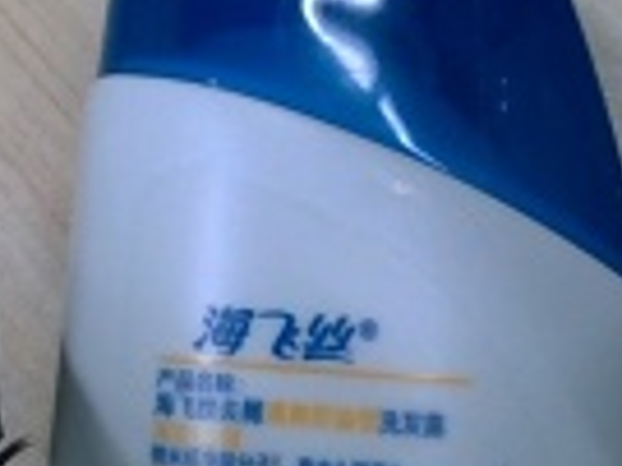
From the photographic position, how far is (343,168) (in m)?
0.086

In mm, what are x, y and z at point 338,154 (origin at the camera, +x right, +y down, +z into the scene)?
(2, -7, 86)

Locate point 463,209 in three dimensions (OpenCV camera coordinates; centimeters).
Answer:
(1.3, -0.2, 8.6)

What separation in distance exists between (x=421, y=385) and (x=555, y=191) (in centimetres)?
2.1

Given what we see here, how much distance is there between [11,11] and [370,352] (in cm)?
6.8

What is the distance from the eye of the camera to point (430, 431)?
82mm

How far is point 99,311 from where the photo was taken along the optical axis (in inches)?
3.47

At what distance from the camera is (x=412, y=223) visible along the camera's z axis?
0.085 meters

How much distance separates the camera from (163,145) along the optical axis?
0.290 ft

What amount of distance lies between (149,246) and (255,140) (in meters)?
0.013

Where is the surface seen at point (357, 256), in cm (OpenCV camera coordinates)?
(0.4, 0.2, 8.4)

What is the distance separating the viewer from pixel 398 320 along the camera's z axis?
0.084 meters

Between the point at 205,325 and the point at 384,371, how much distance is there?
0.050 ft

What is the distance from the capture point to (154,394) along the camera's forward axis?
8.3 cm

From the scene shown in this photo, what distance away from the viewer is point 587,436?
7.7 cm

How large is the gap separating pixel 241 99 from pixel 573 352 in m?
0.035

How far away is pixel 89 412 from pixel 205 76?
31 mm

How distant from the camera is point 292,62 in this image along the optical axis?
0.290ft
